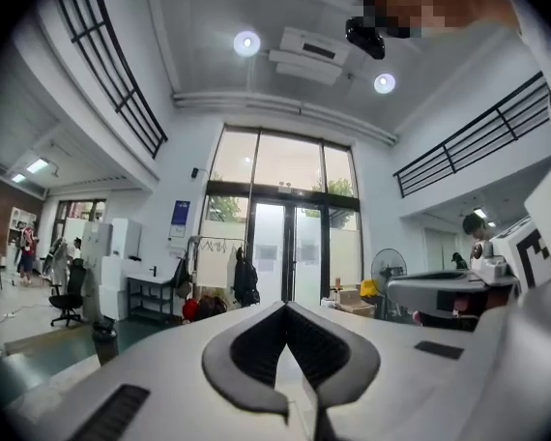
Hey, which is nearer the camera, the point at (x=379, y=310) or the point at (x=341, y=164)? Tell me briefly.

The point at (x=379, y=310) is closer.

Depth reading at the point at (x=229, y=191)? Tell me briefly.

Approximately 9.6 ft.

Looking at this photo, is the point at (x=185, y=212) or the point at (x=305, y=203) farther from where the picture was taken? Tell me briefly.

The farther one is the point at (x=305, y=203).

